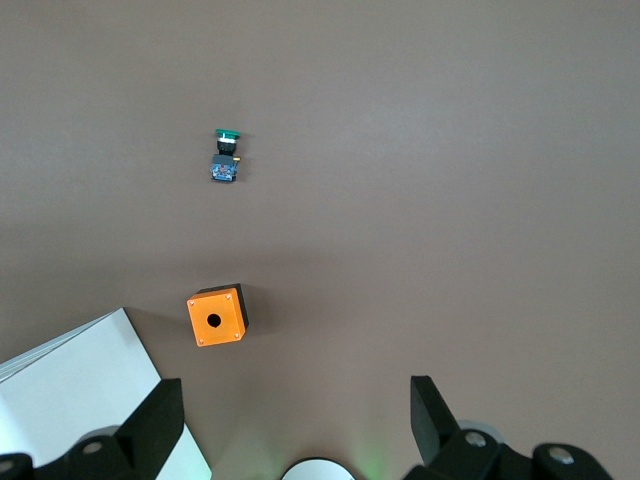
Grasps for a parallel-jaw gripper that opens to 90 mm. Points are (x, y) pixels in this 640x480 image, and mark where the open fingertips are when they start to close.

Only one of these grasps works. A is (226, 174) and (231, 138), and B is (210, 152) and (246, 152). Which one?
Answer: B

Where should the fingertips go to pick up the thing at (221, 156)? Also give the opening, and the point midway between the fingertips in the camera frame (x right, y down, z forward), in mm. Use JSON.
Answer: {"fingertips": [[210, 153], [246, 159]], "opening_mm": 58, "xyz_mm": [-148, -135, 613]}

